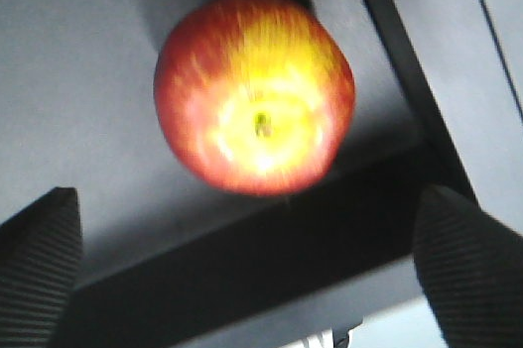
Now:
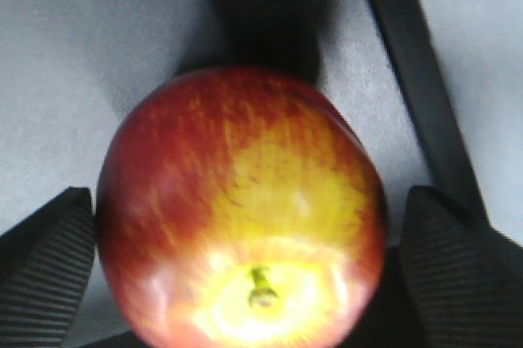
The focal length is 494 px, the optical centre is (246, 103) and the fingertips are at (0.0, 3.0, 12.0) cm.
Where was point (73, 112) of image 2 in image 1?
[128, 44]
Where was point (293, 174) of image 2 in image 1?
[281, 41]
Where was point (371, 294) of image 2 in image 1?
[339, 132]
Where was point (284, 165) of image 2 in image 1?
[275, 36]
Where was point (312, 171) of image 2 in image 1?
[294, 39]
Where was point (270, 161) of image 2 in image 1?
[266, 33]
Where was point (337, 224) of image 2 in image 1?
[312, 73]
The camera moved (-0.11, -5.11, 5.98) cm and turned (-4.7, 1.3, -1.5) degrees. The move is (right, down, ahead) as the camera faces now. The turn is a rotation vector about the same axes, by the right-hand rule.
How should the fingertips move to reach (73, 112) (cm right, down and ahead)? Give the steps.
Match in image 1: (128, 44)
Lens distortion: small
With the camera's turn undone = (128, 44) rotated by (4.7, -1.3, 1.5) degrees = (117, -1)
Shift in y = -1 - 112 = -113 px
Pixels from centre = -1 - 103 = -104 px
Depth = (focal length × move down - pixels from centre × move ahead) / shift = (494 × (-5.11) - (-104) × 5.98) / (-113) = (-2524.34 - (-621.92)) / (-113) = -1902.42 / (-113) = 16.8 cm
Right of the camera = (x - centre x) × depth / focal length = (73 - 246) × 16.8 / 494 = -5.9 cm
Down from the camera = (y - centre y) × depth / focal length = (112 - 103) × 16.8 / 494 = 0.3 cm
Offset = (right, down, depth) - fingertips = (-5.9, 0.3, 16.8) - (0.0, 3.0, 12.0) = (-5.9, -2.7, 4.8) cm
If I closed now, would that point be between the fingertips? no
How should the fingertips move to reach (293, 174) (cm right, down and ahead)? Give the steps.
Match in image 1: (281, 41)
Lens distortion: small
With the camera's turn undone = (281, 41) rotated by (4.7, -1.3, 1.5) degrees = (272, 0)
Shift in y = 0 - 174 = -174 px
Pixels from centre = 0 - 103 = -103 px
Depth = (focal length × move down - pixels from centre × move ahead) / shift = (494 × (-5.11) - (-103) × 5.98) / (-174) = (-2524.34 - (-615.94)) / (-174) = -1908.4 / (-174) = 11.0 cm
Right of the camera = (x - centre x) × depth / focal length = (293 - 246) × 11.0 / 494 = 1.0 cm
Down from the camera = (y - centre y) × depth / focal length = (174 - 103) × 11.0 / 494 = 1.6 cm
Offset = (right, down, depth) - fingertips = (1.0, 1.6, 11.0) - (0.0, 3.0, 12.0) = (1.0, -1.4, -1.0) cm
If I closed now, would that point be between the fingertips? maybe
